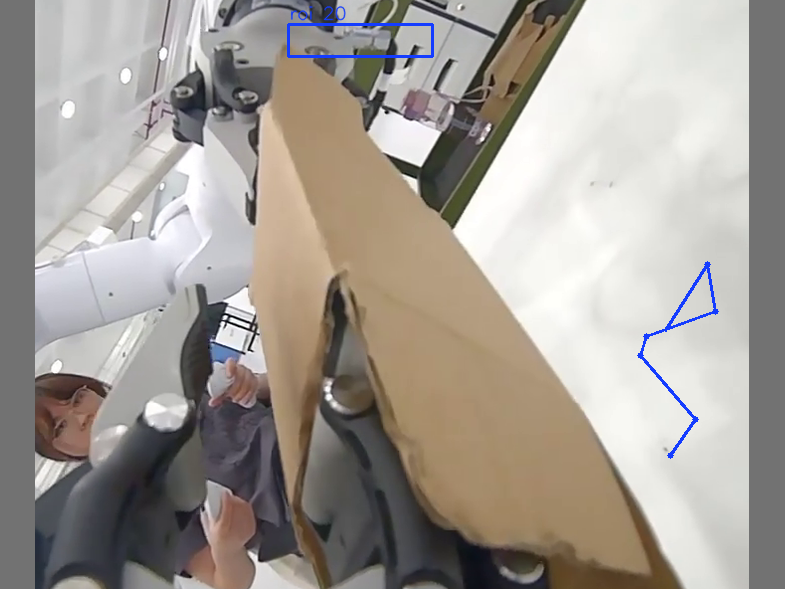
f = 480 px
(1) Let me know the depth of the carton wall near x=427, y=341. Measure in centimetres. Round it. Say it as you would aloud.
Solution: eight centimetres
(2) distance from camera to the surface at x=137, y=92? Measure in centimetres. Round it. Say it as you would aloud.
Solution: six hundred fourteen centimetres
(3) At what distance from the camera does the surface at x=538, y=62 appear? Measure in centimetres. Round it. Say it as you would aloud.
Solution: ninety centimetres
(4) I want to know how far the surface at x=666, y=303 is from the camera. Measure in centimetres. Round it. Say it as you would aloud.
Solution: thirty-one centimetres
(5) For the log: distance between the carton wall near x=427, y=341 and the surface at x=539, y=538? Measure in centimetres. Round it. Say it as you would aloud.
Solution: three centimetres
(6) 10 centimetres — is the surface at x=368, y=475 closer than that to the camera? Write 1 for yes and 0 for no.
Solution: 1
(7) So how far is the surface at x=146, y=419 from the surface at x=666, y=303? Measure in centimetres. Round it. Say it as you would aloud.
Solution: thirty-one centimetres
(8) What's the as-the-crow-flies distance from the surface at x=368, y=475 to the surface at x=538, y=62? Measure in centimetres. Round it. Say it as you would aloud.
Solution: ninety-seven centimetres
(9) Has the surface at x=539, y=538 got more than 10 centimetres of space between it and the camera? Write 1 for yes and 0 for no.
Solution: 0
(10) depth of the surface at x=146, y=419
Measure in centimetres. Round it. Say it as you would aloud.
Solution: eight centimetres
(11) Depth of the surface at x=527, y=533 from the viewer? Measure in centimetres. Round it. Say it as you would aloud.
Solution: seven centimetres
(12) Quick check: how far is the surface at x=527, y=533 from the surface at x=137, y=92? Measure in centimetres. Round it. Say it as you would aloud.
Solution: seven hundred seventy-three centimetres
